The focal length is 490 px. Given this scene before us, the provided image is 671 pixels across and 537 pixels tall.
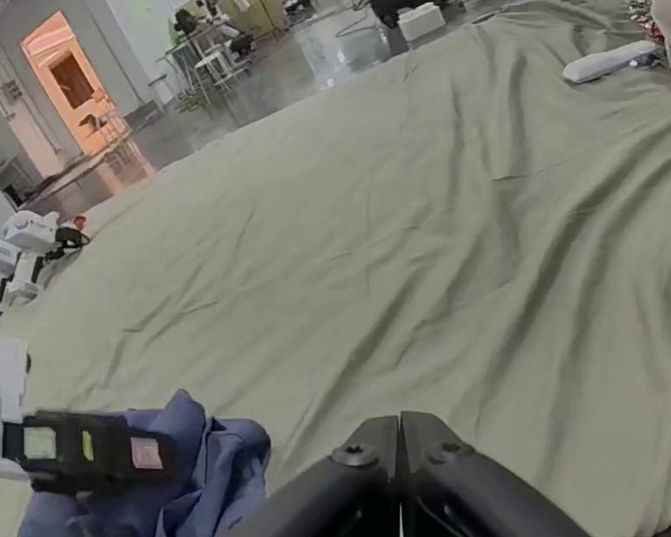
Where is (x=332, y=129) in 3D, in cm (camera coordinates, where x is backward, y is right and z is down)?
(-88.2, -0.8, -25.5)

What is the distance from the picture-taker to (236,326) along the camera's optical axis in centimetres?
52.6

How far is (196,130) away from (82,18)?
387.2 cm

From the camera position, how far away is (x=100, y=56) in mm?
6467

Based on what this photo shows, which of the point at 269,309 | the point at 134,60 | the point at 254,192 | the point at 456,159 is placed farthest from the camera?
the point at 134,60

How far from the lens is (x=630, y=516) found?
8.10 inches

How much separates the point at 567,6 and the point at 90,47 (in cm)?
753.7

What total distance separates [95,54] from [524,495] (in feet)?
26.386

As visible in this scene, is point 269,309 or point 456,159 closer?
point 269,309

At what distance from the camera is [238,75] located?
583.9 cm

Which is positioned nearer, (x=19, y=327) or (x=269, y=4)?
(x=19, y=327)

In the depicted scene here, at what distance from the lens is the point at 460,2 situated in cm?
347.4

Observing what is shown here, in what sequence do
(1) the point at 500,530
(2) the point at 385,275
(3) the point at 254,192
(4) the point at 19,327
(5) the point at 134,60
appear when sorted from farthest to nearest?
(5) the point at 134,60 > (4) the point at 19,327 > (3) the point at 254,192 > (2) the point at 385,275 > (1) the point at 500,530

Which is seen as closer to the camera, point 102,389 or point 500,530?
point 500,530

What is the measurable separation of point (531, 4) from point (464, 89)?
40.7 cm

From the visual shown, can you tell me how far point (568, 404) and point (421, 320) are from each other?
0.150 m

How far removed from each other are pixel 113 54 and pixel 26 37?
172.1cm

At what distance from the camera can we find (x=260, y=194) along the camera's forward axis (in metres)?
0.796

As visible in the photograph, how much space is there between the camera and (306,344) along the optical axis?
0.447m

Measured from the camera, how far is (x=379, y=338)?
1.337ft

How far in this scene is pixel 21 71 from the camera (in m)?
6.564

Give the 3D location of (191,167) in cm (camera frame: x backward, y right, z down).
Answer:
(-118.3, -36.5, -24.3)

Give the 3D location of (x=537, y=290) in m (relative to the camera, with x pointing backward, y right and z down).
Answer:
(-0.359, 0.155, 0.019)
